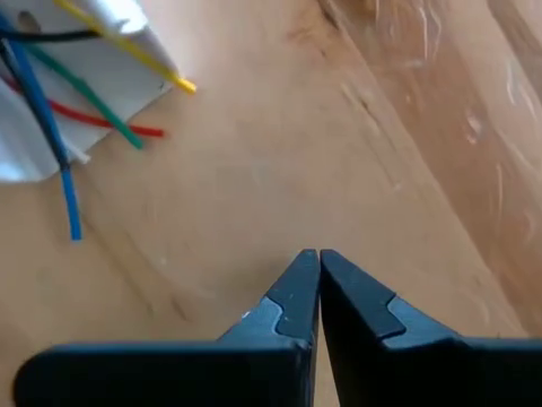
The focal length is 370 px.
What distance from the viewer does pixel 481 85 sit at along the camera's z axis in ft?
0.373

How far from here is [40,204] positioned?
0.354ft

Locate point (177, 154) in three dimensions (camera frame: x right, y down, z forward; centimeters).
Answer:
(-2.7, -1.4, 10.9)

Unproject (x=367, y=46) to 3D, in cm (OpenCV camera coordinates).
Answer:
(3.0, -4.8, 11.0)

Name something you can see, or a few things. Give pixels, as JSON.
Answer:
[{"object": "cables", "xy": [70, 78]}]

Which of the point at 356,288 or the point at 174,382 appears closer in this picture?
the point at 174,382

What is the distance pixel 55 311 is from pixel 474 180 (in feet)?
0.449

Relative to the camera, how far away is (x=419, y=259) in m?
0.118

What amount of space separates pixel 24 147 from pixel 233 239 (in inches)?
2.53

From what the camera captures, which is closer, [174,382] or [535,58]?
[174,382]

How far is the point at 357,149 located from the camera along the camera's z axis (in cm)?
11.3

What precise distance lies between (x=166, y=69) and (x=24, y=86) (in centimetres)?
3.9

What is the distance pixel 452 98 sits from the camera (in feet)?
0.373

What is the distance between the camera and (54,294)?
0.363 ft

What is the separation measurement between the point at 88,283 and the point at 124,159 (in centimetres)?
3.8

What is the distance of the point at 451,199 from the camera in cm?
11.7

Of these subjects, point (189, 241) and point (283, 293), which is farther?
point (189, 241)

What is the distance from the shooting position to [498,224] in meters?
0.118
